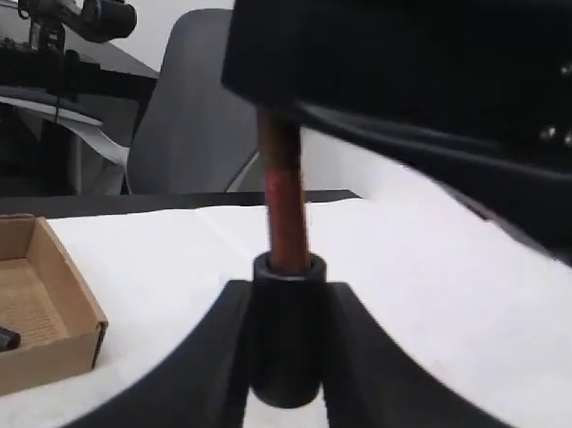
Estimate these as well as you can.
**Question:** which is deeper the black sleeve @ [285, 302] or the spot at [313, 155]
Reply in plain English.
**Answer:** Between the black sleeve @ [285, 302] and the spot at [313, 155], the more distant from the lens is the spot at [313, 155].

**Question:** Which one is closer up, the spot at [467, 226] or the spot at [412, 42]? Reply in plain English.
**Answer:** Between the spot at [467, 226] and the spot at [412, 42], the lens is nearest to the spot at [412, 42].

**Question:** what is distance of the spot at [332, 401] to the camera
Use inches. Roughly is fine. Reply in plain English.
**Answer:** The z-distance from the camera to the spot at [332, 401] is 4 inches.

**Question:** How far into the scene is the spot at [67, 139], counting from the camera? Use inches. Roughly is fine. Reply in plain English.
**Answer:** The depth at the spot at [67, 139] is 78 inches.

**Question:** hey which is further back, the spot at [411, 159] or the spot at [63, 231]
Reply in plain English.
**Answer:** Between the spot at [411, 159] and the spot at [63, 231], the one lying at greater depth is the spot at [63, 231].

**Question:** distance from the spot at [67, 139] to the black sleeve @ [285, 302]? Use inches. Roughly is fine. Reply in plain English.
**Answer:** The segment joining the spot at [67, 139] and the black sleeve @ [285, 302] has a length of 83 inches.

